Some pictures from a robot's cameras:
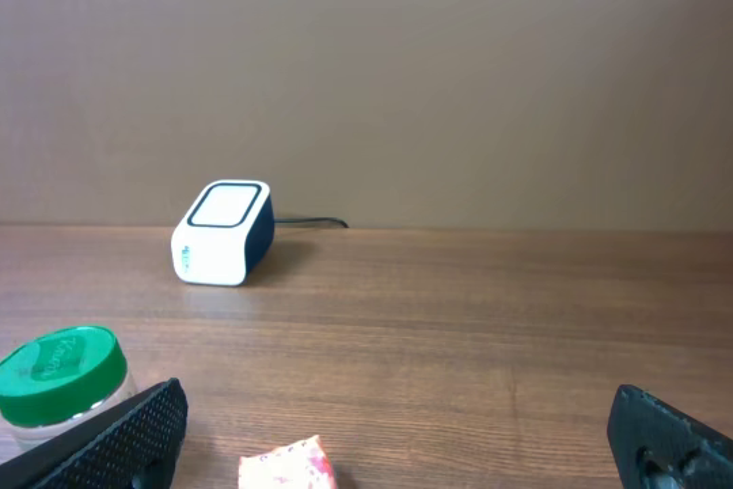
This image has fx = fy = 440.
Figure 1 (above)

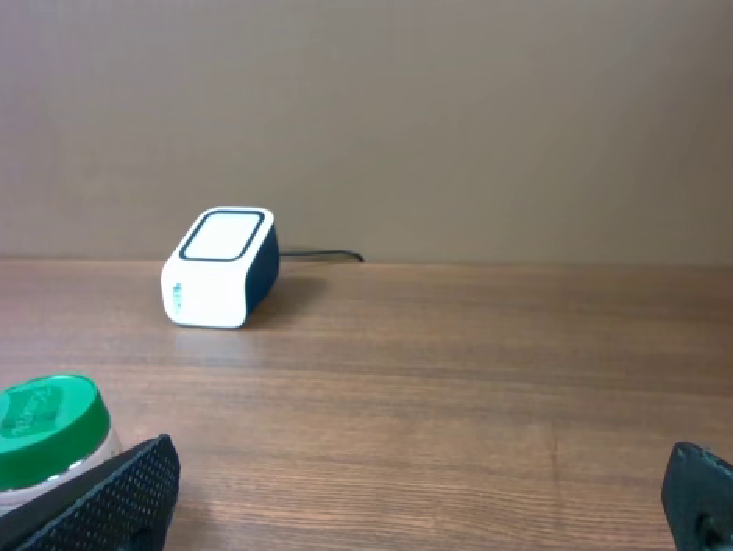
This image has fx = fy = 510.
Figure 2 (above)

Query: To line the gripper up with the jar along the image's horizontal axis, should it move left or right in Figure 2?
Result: left
